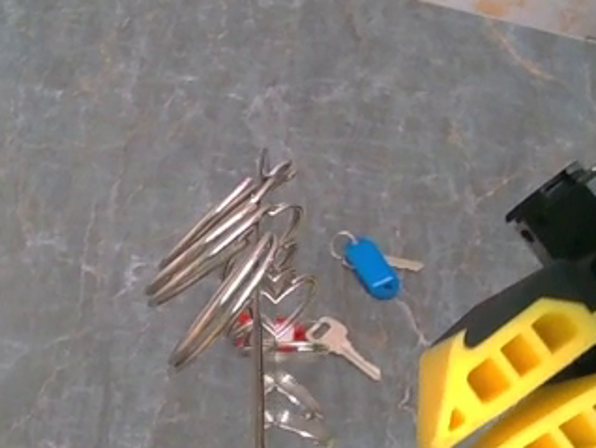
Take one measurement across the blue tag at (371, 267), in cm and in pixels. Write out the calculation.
Real size ~ 4.7 cm
Edges: (352, 241), (393, 297)
Size in the image = sqrt((393 - 352)**2 + (297 - 241)**2) = 69 px
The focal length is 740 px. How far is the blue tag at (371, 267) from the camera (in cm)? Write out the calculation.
Depth = focal length * real size / size in the image = 740 * 4.7 / 69 = 50.4 cm
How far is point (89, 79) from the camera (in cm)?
57.9
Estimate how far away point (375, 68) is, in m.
0.593
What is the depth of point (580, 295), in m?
0.211
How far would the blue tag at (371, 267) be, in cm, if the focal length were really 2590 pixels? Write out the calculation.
Depth = focal length * real size / size in the image = 2590 * 4.7 / 69 = 176.4 cm
